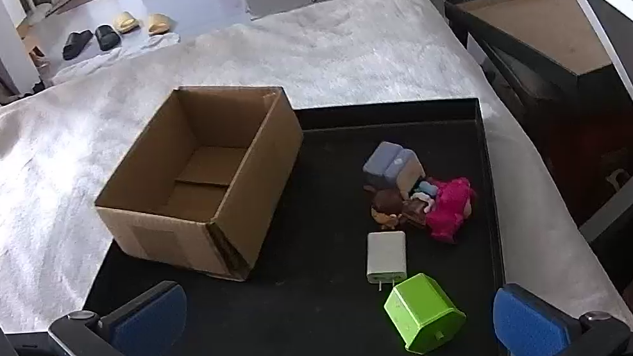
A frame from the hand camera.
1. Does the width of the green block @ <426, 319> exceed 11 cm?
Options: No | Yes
No
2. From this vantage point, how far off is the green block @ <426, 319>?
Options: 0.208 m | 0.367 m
0.367 m
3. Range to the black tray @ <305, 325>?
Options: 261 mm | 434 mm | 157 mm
434 mm
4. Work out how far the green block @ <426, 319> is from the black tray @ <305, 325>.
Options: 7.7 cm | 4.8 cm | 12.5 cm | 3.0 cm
12.5 cm
